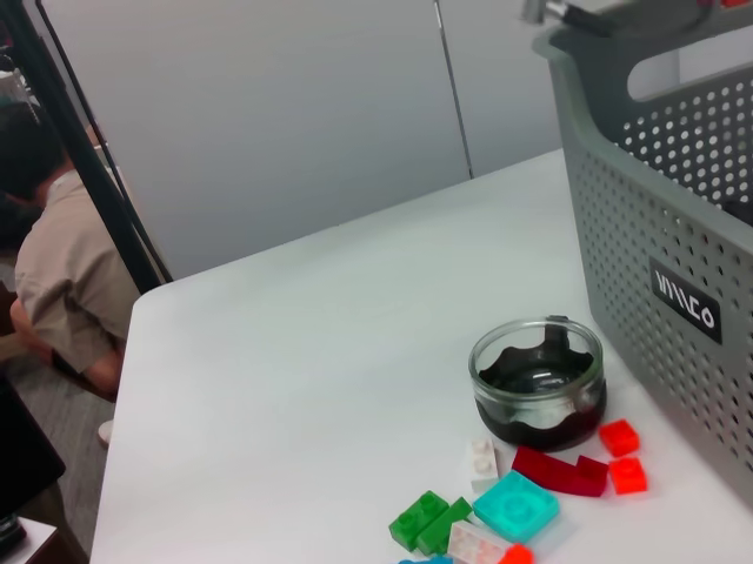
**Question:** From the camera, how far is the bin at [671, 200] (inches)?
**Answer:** 11.4 inches

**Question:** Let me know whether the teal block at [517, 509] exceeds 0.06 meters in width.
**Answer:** no

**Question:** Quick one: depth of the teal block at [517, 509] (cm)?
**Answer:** 36.7 centimeters

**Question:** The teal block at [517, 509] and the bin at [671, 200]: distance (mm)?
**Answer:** 175 millimeters

